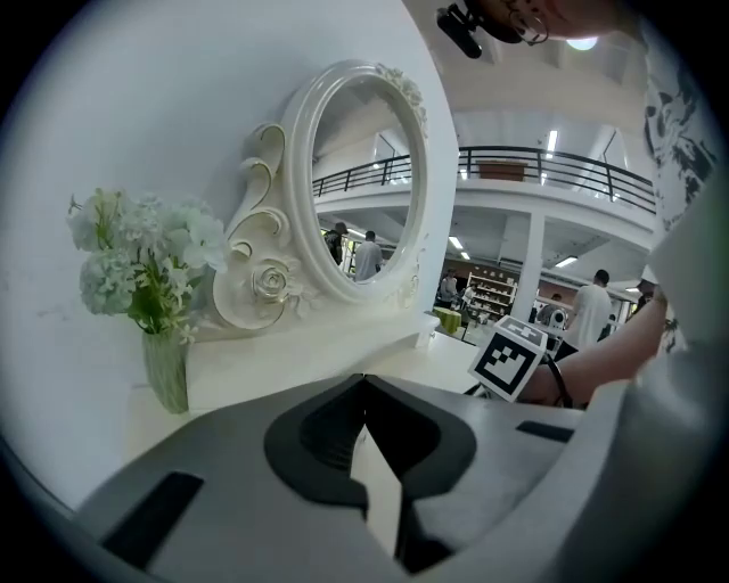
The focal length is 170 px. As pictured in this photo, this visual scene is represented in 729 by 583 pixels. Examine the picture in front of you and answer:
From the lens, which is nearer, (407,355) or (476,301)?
(407,355)

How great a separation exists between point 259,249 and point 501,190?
3.278 metres

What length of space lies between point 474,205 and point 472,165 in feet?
3.124

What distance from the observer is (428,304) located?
1.076 meters

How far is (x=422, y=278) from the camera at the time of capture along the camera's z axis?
77.1 centimetres

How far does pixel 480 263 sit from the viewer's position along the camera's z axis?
4.798 m

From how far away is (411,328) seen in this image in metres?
0.481

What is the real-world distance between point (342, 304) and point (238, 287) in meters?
0.222

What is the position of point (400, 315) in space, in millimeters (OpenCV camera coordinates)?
(131, 83, 590)

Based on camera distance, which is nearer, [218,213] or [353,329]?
[218,213]

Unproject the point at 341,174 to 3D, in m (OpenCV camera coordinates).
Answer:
(-0.583, -3.186, 4.122)

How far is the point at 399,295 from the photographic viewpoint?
0.603 metres

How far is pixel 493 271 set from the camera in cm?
456.1

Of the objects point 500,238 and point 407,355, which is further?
point 500,238

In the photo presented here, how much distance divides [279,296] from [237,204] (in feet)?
0.526

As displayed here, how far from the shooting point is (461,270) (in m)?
5.117

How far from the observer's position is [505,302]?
171.82 inches
